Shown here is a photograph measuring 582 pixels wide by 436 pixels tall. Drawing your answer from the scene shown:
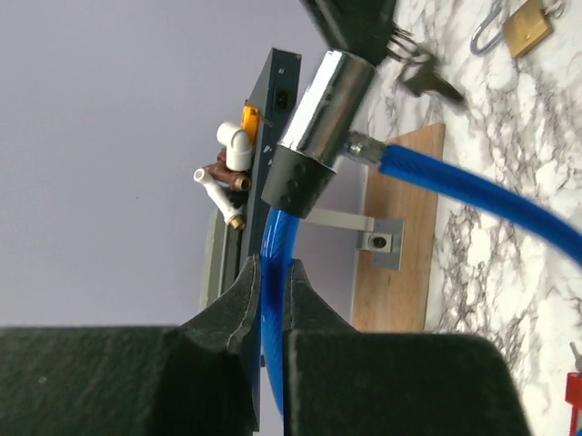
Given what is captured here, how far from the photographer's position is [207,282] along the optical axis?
0.53 m

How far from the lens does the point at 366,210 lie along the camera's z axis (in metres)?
0.81

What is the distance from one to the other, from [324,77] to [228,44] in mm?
758

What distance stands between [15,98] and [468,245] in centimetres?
82.4

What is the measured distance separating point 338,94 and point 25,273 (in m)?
0.72

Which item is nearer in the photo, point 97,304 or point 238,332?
point 238,332

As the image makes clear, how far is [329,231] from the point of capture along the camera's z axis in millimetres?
840

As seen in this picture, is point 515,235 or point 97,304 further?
point 97,304

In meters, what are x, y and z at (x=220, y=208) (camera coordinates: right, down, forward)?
(-0.108, -0.021, 0.528)

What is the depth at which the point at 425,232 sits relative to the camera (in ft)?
2.04

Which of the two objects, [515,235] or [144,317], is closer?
[515,235]

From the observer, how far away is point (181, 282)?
714 mm

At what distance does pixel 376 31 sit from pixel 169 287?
67.3 centimetres

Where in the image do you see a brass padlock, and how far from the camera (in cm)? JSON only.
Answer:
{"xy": [527, 27], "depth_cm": 47.5}

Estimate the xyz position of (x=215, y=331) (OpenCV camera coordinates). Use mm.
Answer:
(-17, 23, 76)

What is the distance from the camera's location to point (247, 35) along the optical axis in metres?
0.80

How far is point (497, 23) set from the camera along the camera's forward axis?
53.9 cm

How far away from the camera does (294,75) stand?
0.50 meters
